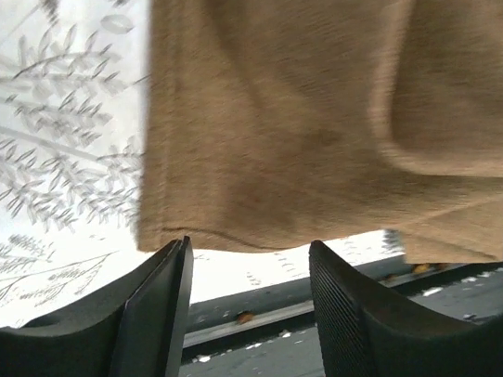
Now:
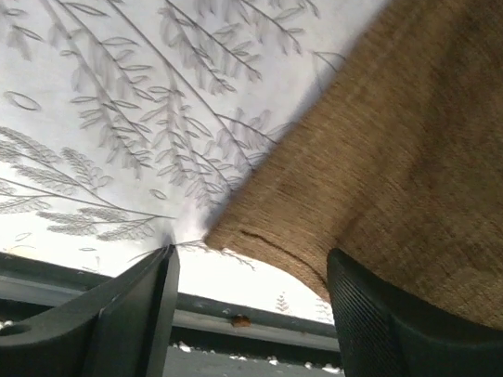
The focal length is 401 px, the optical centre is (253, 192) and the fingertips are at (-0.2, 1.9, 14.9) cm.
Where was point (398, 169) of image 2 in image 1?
[248, 122]
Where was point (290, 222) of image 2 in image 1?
[198, 204]
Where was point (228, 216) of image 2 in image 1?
[144, 220]
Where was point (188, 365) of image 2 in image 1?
[218, 373]
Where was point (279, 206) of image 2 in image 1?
[181, 195]
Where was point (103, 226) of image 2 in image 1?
[73, 283]
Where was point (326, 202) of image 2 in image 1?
[215, 176]
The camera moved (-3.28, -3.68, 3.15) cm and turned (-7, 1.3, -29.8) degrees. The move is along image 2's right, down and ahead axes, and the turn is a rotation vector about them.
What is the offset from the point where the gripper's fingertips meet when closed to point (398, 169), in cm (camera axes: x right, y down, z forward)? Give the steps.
In image 1: (248, 122)
Lens distortion: small
With the camera's turn undone = (248, 122) rotated by (7, -1.3, 29.8) degrees = (288, 77)
Parallax in x = 288 - 398 = -110 px
Pixels from centre = 288 - 253 = 35 px
Depth = (focal length × move right - pixels from centre × move ahead) / parallax = (401 × (-3.28) - 35 × 3.15) / (-110) = (-1315.28 - 110.25) / (-110) = -1425.53 / (-110) = 13.0 cm
Right of the camera = (x - centre x) × depth / focal length = (398 - 253) × 13.0 / 401 = 4.7 cm
Down from the camera = (y - centre y) × depth / focal length = (169 - 192) × 13.0 / 401 = -0.7 cm
Offset = (right, down, depth) - fingertips = (4.7, -0.7, 13.0) - (-0.2, 1.9, 14.9) = (4.9, -2.6, -1.9) cm
Would closing now pinch that exact spot? no
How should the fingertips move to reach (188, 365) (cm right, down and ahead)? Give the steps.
In image 1: (218, 373)
Lens distortion: small
With the camera's turn undone = (218, 373) rotated by (7, -1.3, 29.8) degrees = (141, 278)
Parallax in y = 278 - 365 = -87 px
Pixels from centre = 278 - 192 = 86 px
Depth = (focal length × move down - pixels from centre × move ahead) / parallax = (401 × (-3.68) - 86 × 3.15) / (-87) = (-1475.68 - 270.9) / (-87) = -1746.58 / (-87) = 20.1 cm
Right of the camera = (x - centre x) × depth / focal length = (188 - 253) × 20.1 / 401 = -3.3 cm
Down from the camera = (y - centre y) × depth / focal length = (365 - 192) × 20.1 / 401 = 8.7 cm
Offset = (right, down, depth) - fingertips = (-3.3, 8.7, 20.1) - (-0.2, 1.9, 14.9) = (-3.1, 6.8, 5.2) cm
Would closing now pinch that exact spot? no
